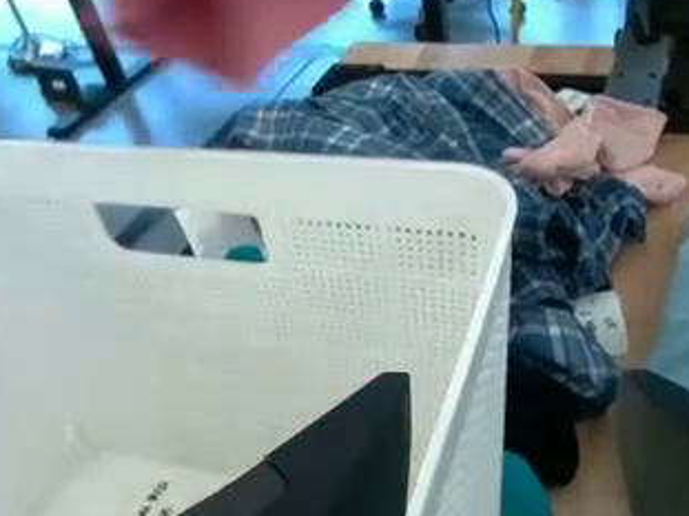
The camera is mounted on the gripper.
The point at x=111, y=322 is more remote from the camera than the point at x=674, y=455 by 279 millimeters.
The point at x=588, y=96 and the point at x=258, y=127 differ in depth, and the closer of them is the point at x=258, y=127.
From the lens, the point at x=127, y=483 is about 431 millimeters away.
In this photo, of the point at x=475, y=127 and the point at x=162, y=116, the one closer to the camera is the point at x=475, y=127.
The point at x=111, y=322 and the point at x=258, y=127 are 256 millimeters apart.
